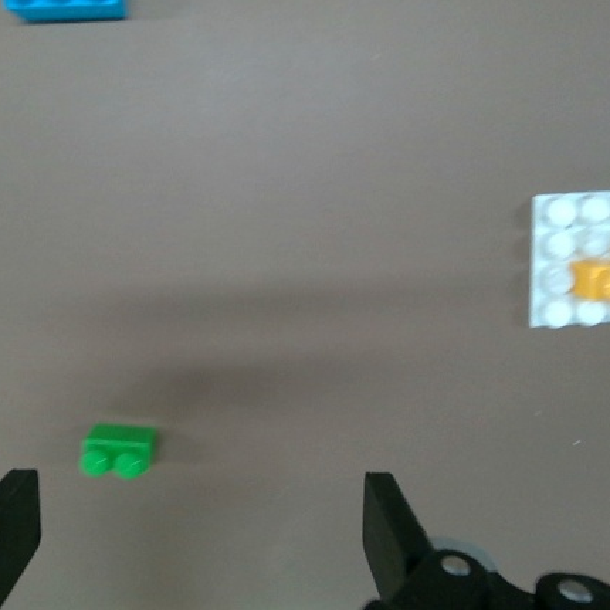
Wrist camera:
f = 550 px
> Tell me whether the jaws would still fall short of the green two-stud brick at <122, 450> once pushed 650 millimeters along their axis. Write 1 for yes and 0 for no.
0
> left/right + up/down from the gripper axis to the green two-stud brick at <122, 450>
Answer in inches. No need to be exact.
4 inches left / 5 inches down
